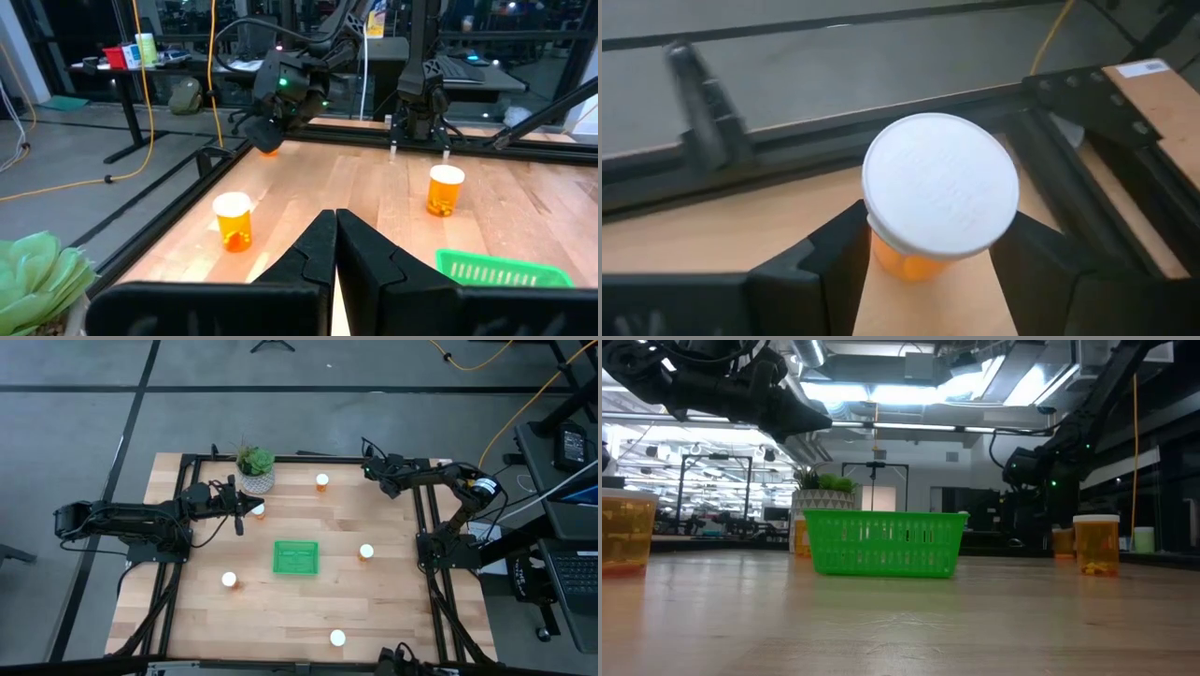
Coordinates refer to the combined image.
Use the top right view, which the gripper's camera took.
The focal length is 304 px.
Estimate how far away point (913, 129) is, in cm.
9.2
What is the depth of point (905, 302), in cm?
13.2
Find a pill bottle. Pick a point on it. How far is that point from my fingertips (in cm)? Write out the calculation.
Where the fingertips would meet: at (929, 219), depth ≈ 10.9 cm
Pill bottle: at (938, 196), depth ≈ 8.2 cm
Ahead = object depth - fingertip depth = 8.2 - 10.9 = -2.7 cm
Right of the fingertips ≈ 0.0 cm
Down from the fingertips ≈ -1.1 cm
Total distance = √(ahead² + right² + down²) = √((-2.7)² + 0.0² + (-1.1)²) = 2.9 cm
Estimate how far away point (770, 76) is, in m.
1.285
